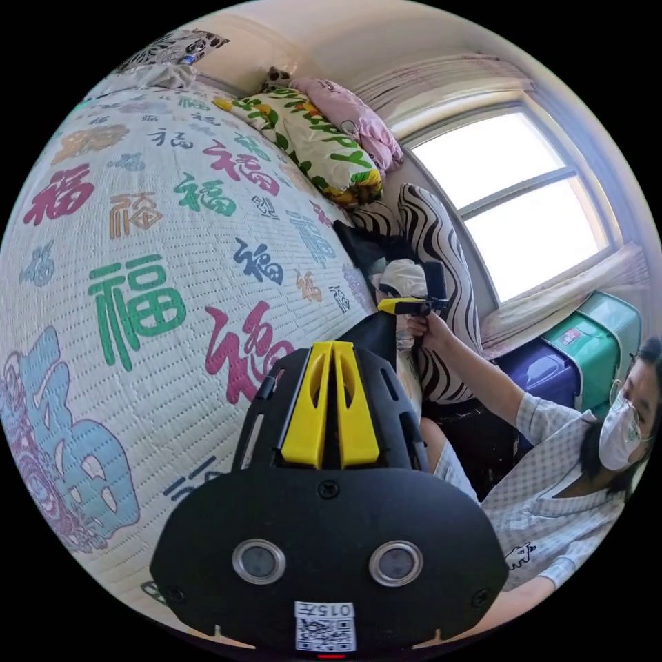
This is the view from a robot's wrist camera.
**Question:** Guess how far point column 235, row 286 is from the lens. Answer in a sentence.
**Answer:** From the viewpoint of this photo, point column 235, row 286 is 24.0cm away.

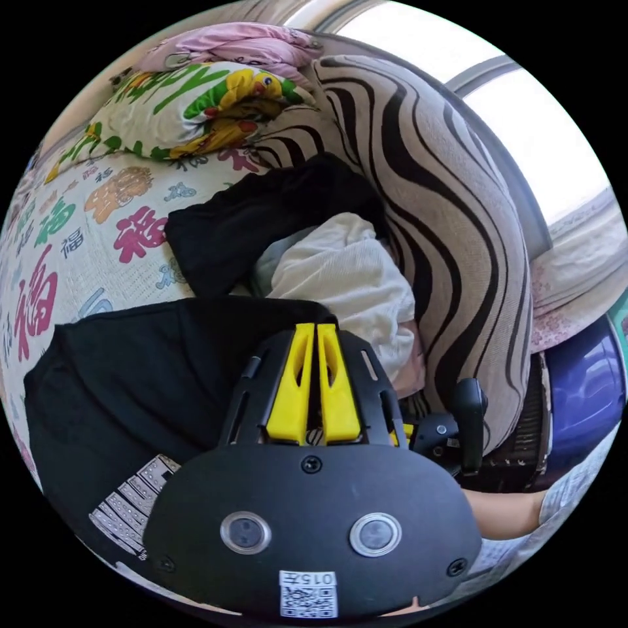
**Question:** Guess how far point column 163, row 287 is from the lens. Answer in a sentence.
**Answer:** From the viewpoint of this photo, point column 163, row 287 is 24.1cm away.

